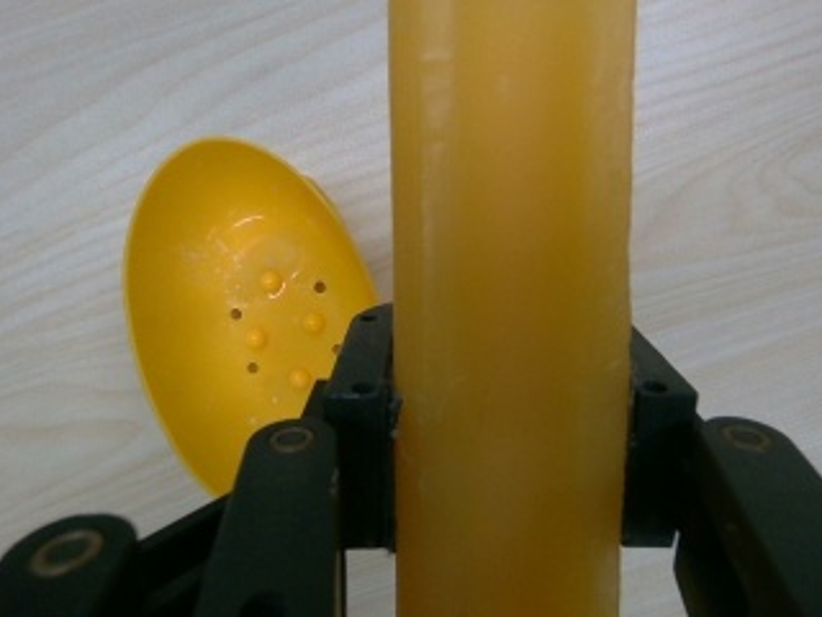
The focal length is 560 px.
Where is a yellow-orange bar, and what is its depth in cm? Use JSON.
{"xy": [509, 68], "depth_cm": 6.4}
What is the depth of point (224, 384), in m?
0.195
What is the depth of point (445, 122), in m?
0.067
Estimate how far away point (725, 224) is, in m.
0.230
